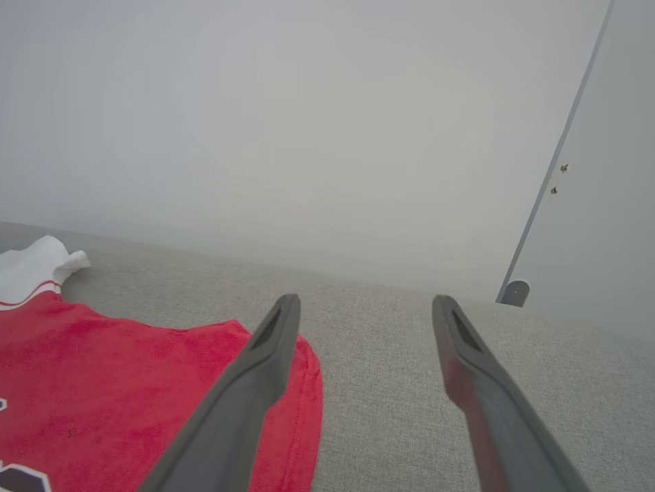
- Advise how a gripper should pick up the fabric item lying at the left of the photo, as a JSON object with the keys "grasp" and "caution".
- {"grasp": "pinch a raised fold or a loose edge, then lift slowly", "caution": "avoid pinching the surface underneath along with the cloth"}
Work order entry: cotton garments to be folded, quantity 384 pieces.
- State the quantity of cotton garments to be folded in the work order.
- The work order calls for 384 pieces to be folded.
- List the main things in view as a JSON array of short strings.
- ["red and white cloth", "grey textured surface", "pale wall or panel", "two gripper fingers", "thin grey strip", "small brass-coloured fittings"]
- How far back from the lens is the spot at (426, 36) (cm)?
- That's 41.8 cm.
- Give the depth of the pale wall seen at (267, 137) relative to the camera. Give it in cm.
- It's 53.8 cm away.
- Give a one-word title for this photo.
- Fabric
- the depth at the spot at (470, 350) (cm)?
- I'd estimate 8.1 cm.
